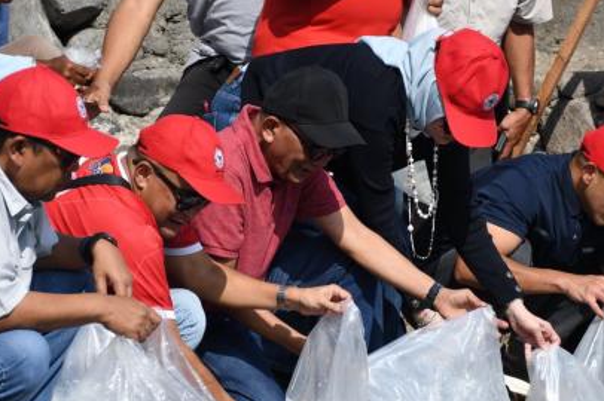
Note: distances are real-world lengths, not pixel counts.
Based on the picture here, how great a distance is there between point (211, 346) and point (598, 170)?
1.81 meters

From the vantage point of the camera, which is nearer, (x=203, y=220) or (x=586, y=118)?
(x=203, y=220)

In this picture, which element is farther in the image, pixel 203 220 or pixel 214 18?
pixel 214 18

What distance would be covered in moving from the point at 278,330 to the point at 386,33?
1210 millimetres

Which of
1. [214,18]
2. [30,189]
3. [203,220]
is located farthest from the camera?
[214,18]

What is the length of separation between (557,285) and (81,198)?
2.39m

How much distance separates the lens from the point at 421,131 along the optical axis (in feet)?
31.9

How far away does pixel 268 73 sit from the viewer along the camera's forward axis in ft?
31.1

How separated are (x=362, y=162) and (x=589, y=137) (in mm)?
1412

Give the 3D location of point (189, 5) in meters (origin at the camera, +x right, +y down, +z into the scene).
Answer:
(-0.38, -0.66, 10.85)

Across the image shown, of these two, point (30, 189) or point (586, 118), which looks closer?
point (30, 189)

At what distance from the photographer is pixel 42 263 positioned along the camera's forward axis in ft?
27.1

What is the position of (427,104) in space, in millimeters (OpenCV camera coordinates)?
(365, -278, 9335)

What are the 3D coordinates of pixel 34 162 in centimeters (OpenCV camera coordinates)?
(-61, -9, 741)

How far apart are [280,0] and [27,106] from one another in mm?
2626

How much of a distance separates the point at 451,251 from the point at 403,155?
544 millimetres

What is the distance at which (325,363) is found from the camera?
28.0 feet

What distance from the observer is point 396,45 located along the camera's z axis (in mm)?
9522

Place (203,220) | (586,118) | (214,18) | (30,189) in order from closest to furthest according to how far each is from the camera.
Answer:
(30,189) < (203,220) < (214,18) < (586,118)

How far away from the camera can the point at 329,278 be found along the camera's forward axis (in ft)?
31.7

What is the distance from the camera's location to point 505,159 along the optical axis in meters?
11.5

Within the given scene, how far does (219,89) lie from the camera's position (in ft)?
34.4

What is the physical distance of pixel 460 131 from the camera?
908 cm
